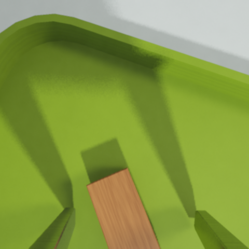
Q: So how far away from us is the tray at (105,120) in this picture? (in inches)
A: The depth of the tray at (105,120) is 5.0 inches.
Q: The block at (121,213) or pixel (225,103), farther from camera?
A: Depth comparison of the block at (121,213) and pixel (225,103): the farther is pixel (225,103).
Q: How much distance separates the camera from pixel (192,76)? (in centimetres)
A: The range from the camera to pixel (192,76) is 12.6 centimetres.
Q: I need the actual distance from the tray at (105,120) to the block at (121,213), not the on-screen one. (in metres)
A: A straight line from the tray at (105,120) to the block at (121,213) would be 0.059 metres long.
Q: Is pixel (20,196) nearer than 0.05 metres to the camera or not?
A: No
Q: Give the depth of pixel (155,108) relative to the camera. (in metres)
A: The camera sees pixel (155,108) at a depth of 0.129 metres.
